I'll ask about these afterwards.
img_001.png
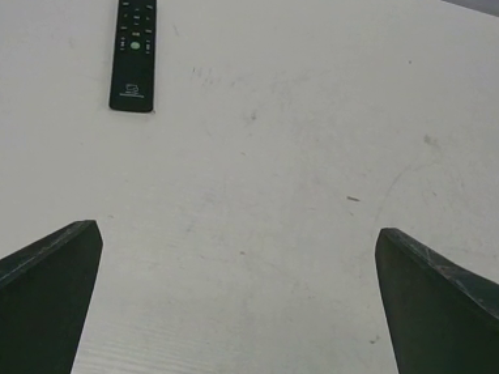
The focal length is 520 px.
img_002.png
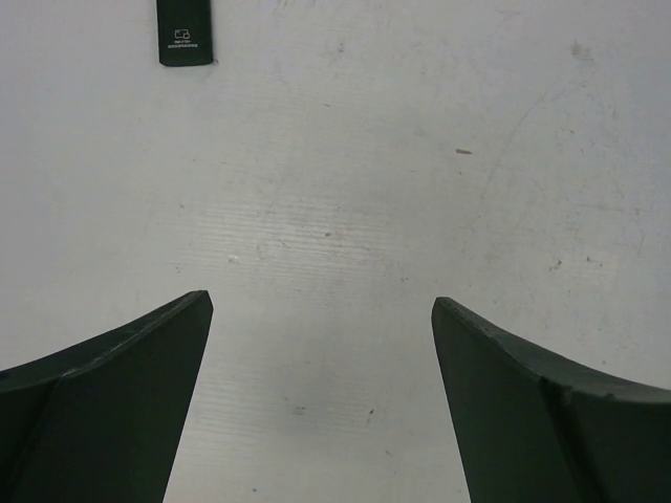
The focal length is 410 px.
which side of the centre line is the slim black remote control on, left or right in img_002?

left

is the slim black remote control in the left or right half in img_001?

left

